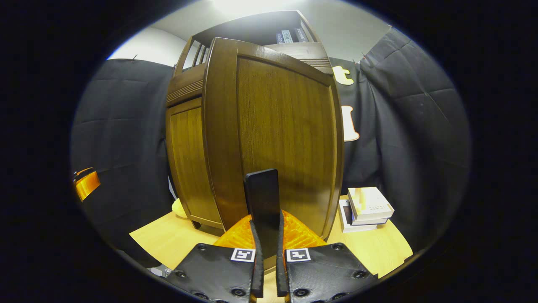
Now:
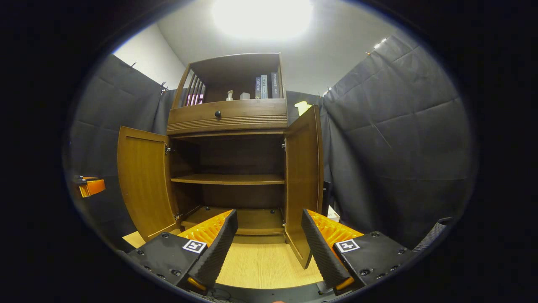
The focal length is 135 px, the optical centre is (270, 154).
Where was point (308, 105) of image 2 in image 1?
[344, 70]
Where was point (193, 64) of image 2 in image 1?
[197, 34]
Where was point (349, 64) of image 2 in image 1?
[377, 29]
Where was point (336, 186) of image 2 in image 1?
[383, 165]
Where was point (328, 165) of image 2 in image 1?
[375, 140]
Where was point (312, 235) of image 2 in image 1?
on the gripper
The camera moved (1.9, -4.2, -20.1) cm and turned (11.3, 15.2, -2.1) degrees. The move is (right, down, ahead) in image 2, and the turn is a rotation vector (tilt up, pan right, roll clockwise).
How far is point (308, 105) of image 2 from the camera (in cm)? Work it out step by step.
Same point in image 1: (344, 70)
Lens distortion: too large to triangulate
Depth by eye ≈ 144.9 cm
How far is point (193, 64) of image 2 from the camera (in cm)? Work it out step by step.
Same point in image 1: (197, 34)
Lens distortion: too large to triangulate
Depth by eye ≈ 58.1 cm
